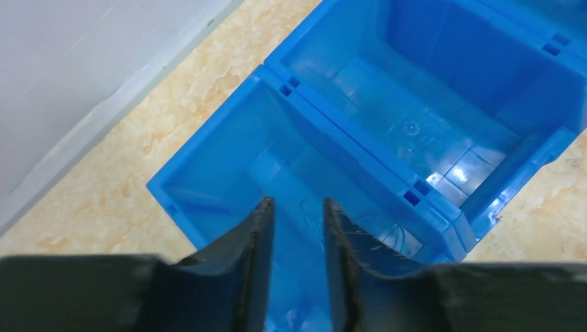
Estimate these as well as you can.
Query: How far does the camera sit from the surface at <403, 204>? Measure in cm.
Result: 22.7 cm
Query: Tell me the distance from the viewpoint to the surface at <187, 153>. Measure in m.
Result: 0.263 m
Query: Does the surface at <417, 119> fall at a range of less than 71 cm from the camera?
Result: Yes
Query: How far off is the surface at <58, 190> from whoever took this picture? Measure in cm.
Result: 42.1 cm
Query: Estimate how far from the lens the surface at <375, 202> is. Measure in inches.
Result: 12.8 in
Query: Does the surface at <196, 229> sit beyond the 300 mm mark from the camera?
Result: No
